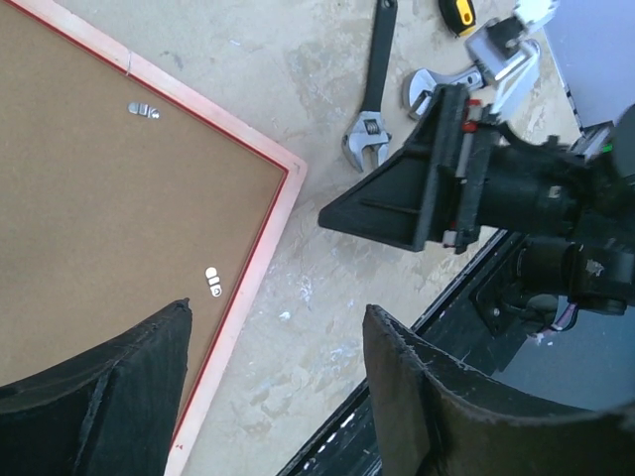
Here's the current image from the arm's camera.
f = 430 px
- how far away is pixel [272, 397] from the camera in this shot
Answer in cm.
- 36.9 cm
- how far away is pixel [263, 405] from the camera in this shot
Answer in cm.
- 36.5 cm
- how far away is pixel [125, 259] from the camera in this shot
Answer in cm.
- 29.9 cm
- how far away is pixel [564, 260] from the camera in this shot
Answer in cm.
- 48.8 cm
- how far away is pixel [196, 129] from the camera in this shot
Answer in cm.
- 33.3 cm
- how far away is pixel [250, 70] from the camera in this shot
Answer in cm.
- 36.2 cm
